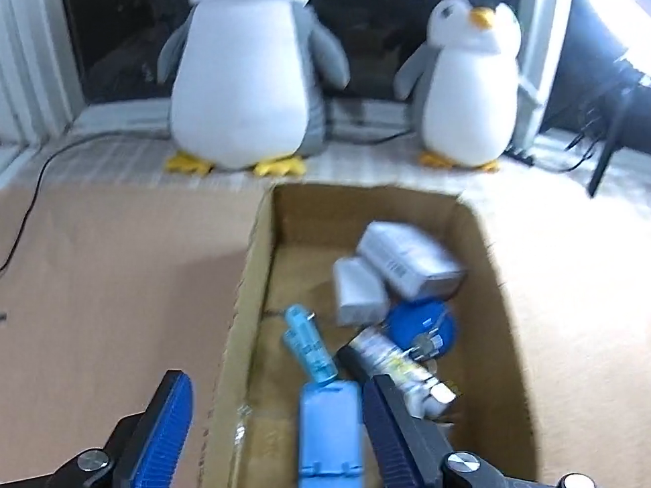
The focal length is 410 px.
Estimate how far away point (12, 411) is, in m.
0.256
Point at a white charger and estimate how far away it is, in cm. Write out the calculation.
Pixel: (357, 283)
Edge pixels: (358, 257), (365, 326)
Span in the image = sqrt((365 - 358)^2 + (326 - 257)^2) = 69 px
True span: about 5.2 cm
Distance = focal length * true span / span in the image = 410 * 5.2 / 69 = 30.9 cm
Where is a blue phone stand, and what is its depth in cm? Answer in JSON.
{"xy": [330, 437], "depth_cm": 23.5}
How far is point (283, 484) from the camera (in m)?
0.222
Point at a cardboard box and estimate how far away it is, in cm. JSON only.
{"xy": [249, 276], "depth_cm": 27.2}
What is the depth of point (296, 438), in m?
0.243
